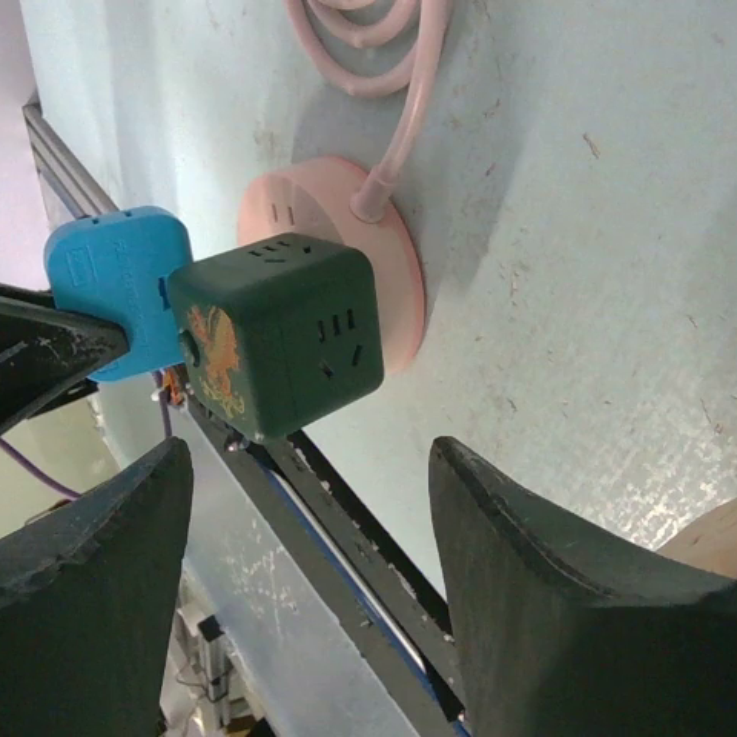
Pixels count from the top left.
Query: If a robot sorting these two by position mixed up its rule and ordered them left-to-right instead of right-to-left, which comes first, the blue folding extension socket seen at (x=112, y=254) or the dark green box-shaped adapter?
Result: the blue folding extension socket
Query: If the arm picks up objects in order from the right of the image to the left, which does it grab first, the blue folding extension socket seen at (x=112, y=254) or the round pink plastic power socket seen at (x=298, y=198)?
Result: the round pink plastic power socket
